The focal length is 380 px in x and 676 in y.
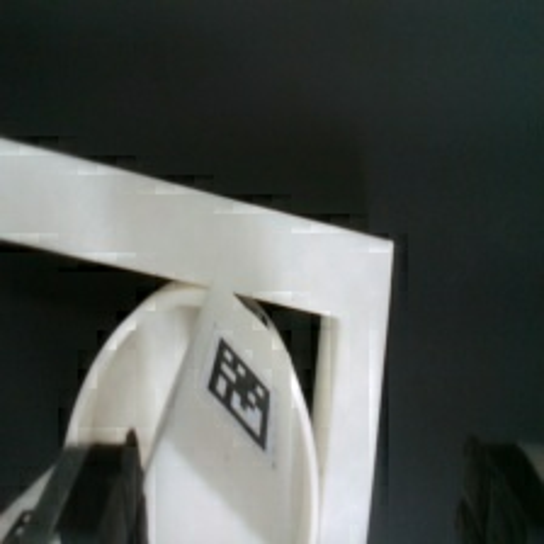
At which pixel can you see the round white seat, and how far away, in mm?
(231, 414), 104 mm

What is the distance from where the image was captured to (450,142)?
7.38 inches

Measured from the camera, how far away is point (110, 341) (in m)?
0.145

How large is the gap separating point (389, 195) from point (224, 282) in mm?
87

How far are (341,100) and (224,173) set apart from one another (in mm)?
58

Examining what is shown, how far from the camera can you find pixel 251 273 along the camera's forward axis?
0.148 m

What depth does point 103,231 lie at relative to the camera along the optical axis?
0.140 metres

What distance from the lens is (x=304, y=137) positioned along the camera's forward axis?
0.586ft

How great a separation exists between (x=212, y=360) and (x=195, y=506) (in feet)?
0.106

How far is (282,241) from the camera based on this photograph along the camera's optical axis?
0.149 metres

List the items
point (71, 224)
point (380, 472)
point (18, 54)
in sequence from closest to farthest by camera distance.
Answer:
point (71, 224), point (18, 54), point (380, 472)

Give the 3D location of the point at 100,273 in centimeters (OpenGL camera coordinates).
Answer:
(-7.7, -0.1, -17.0)

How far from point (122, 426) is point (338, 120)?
125 millimetres

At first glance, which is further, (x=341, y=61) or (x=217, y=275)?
(x=341, y=61)

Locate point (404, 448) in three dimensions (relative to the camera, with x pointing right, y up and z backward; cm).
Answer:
(6.4, -5.1, -19.3)

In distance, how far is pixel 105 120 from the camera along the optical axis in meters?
0.167

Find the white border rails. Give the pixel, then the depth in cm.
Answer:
(219, 231), 14.5 cm

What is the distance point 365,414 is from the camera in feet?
0.517

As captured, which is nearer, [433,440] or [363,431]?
[363,431]
